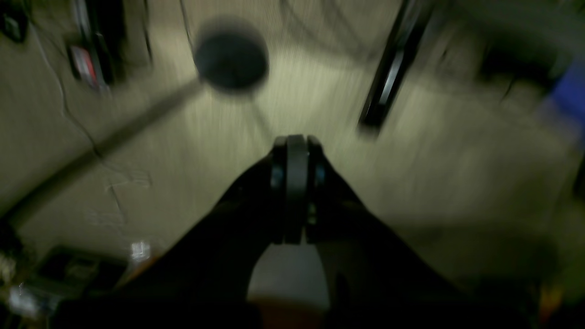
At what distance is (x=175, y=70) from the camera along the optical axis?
0.27 meters

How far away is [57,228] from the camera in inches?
17.96

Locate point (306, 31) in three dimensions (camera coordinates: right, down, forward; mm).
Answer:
(8, -126, 229)

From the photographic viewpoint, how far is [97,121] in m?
0.32

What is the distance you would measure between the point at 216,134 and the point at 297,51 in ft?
0.46

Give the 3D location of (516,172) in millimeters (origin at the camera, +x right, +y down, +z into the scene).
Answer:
(250, 6, 280)

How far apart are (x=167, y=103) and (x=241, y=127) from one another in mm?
90

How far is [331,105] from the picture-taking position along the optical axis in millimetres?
267

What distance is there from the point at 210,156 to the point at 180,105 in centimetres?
7.3

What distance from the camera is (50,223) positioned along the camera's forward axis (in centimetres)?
45.1

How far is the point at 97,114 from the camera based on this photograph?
1.016 feet

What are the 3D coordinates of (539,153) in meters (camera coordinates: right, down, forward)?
(0.260, -0.014, 0.263)

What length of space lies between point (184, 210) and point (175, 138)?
0.13 meters

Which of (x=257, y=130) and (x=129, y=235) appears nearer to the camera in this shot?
(x=257, y=130)

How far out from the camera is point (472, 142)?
0.27m

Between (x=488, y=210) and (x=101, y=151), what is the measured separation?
20.74 inches

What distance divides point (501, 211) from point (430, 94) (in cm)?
19.6

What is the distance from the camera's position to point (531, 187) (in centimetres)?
28.7

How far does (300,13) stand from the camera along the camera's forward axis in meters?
0.22

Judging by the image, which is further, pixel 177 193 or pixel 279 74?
pixel 177 193
